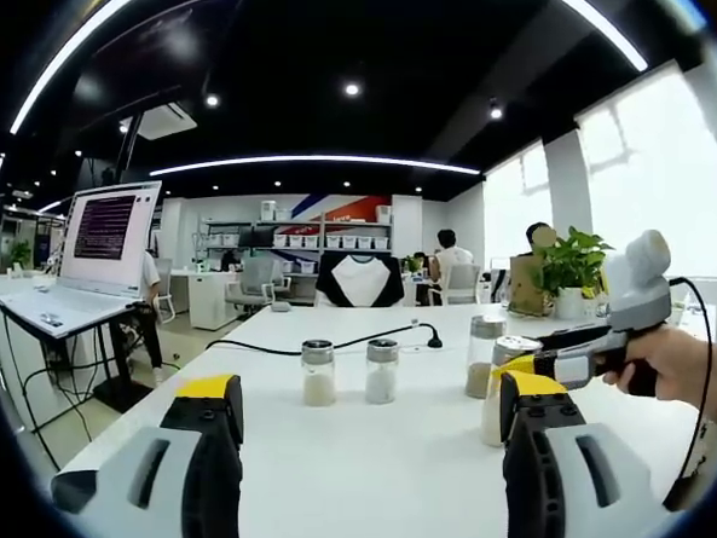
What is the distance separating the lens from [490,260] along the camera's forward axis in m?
3.860

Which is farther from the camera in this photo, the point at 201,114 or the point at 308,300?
the point at 308,300

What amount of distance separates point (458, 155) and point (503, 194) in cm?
96.1

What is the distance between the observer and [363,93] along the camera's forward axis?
2288mm

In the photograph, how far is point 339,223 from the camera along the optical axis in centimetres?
515.9

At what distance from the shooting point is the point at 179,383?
12.03 inches

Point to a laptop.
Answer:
[93, 250]

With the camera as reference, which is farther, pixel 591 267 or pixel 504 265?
pixel 504 265

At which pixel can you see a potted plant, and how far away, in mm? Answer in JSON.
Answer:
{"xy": [571, 269], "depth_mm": 682}

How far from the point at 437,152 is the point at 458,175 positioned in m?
0.984

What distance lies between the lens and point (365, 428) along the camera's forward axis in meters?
0.265

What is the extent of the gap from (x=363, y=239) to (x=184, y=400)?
5.038m

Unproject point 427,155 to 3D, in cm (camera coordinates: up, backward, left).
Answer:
(187.0, -377.5, -111.3)

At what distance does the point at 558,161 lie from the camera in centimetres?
209.5

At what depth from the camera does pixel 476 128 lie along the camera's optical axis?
271.8 cm

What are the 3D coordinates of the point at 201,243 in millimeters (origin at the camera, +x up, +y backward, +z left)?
(563, -5011, 3613)

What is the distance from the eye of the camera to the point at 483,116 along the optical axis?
7.900 feet

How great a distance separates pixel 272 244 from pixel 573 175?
161.99 inches

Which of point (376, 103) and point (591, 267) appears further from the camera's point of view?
point (376, 103)
